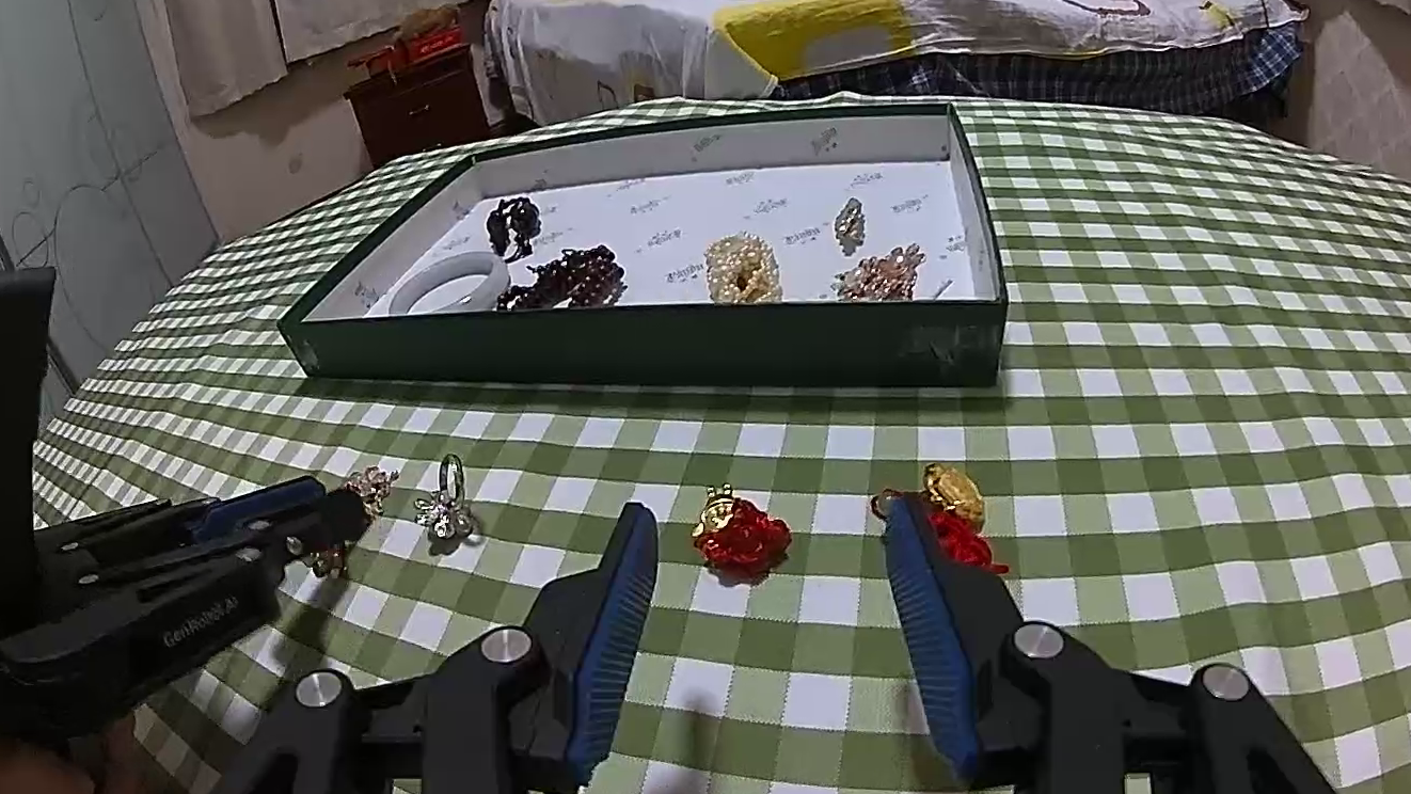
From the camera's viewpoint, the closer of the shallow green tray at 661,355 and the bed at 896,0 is the shallow green tray.
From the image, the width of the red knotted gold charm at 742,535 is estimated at 2.5 cm.
